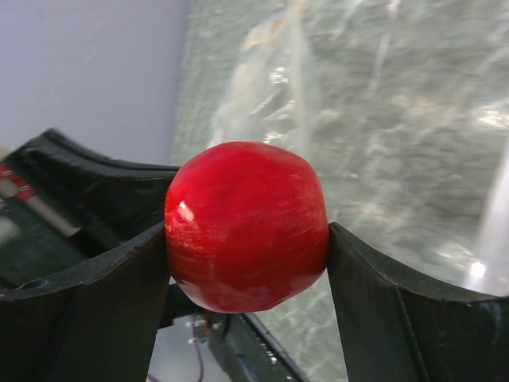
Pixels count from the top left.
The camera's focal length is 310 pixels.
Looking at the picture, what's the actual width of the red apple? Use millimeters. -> Approx. 65 mm.
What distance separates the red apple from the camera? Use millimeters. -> Approx. 114 mm.
